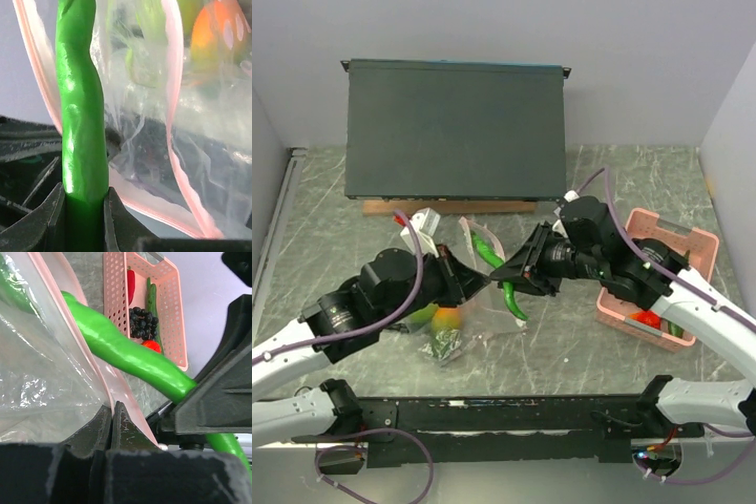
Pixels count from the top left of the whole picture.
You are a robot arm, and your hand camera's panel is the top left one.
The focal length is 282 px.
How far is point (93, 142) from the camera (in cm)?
12.1
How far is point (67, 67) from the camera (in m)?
0.127
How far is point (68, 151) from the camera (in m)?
0.122
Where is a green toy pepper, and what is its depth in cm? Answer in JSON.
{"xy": [82, 96], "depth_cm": 12.4}
